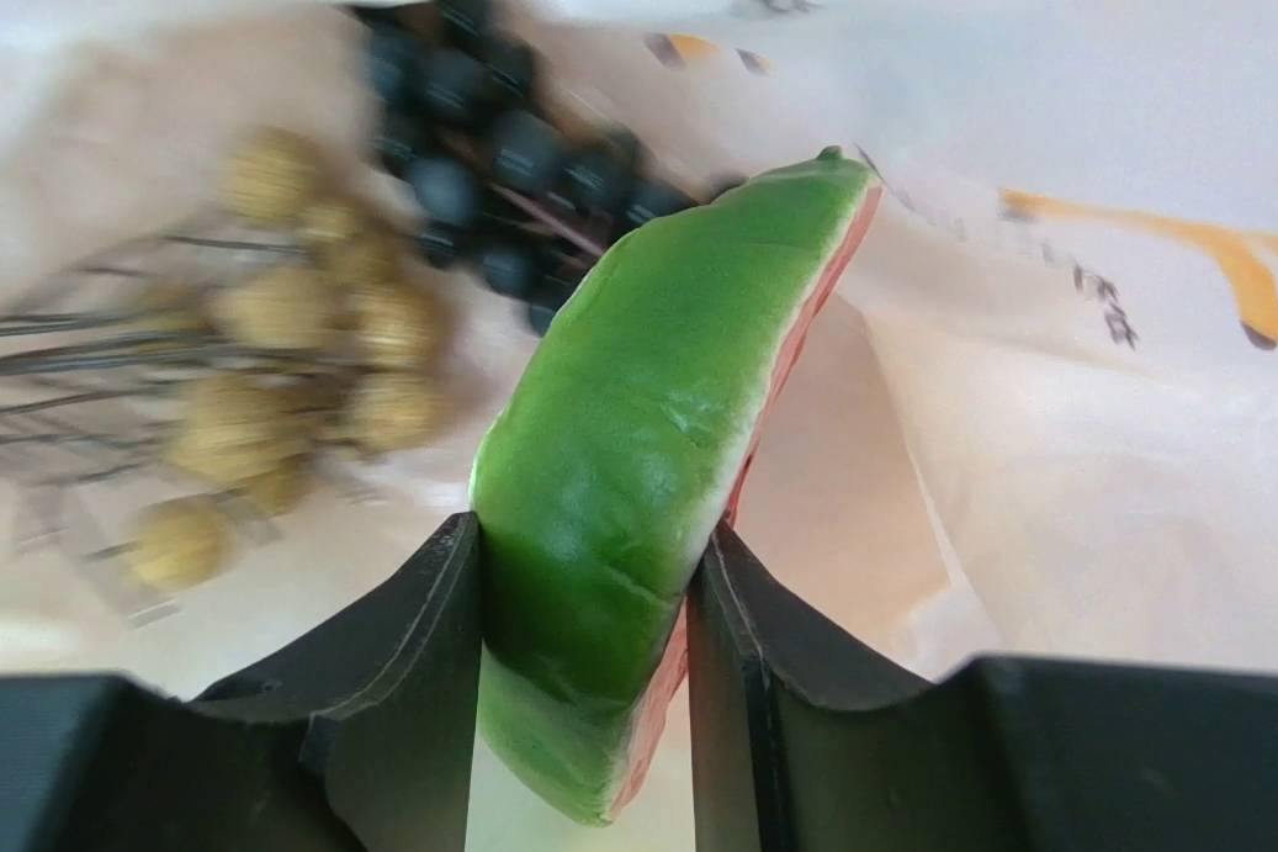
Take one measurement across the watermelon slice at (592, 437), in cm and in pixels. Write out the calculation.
Real size: about 3.9 cm
Endpoints: (509, 403), (737, 497)
Size in pixels = sqrt((737 - 509)^2 + (497 - 403)^2) = 247 px
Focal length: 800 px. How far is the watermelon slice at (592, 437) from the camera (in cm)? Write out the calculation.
Depth = focal length * real size / size in pixels = 800 * 3.9 / 247 = 12.6 cm
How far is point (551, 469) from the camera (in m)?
0.120
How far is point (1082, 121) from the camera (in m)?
0.251
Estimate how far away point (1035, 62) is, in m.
0.246
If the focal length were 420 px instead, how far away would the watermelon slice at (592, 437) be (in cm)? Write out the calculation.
Depth = focal length * real size / size in pixels = 420 * 3.9 / 247 = 6.6 cm
